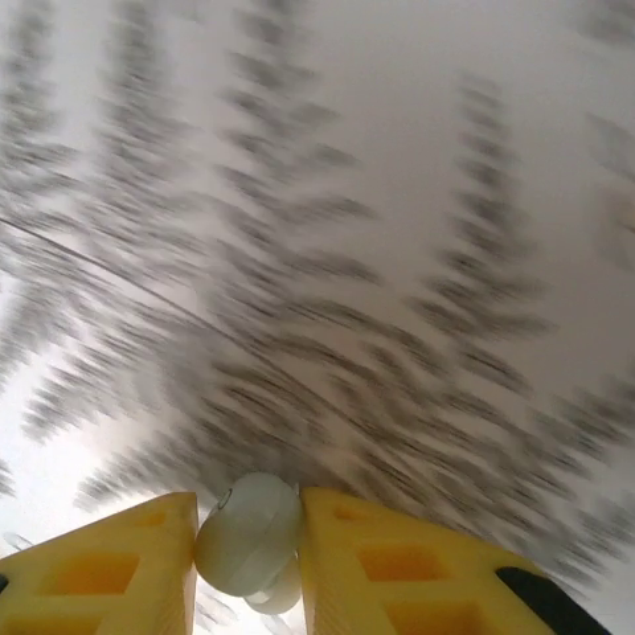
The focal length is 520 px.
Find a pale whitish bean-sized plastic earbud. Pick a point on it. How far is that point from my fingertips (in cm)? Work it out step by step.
Where the fingertips would meet: at (248, 513), depth ≈ 9.3 cm
Pale whitish bean-sized plastic earbud: at (248, 539), depth ≈ 8.2 cm
Ahead = object depth - fingertip depth = 8.2 - 9.3 = -1.1 cm
Right of the fingertips ≈ 0.0 cm
Down from the fingertips ≈ 0.0 cm
Total distance = √(ahead² + right² + down²) = √((-1.1)² + 0.0² + 0.0²) = 1.1 cm
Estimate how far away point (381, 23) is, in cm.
6.5
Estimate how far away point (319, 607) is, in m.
0.071
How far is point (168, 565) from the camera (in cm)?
6.6
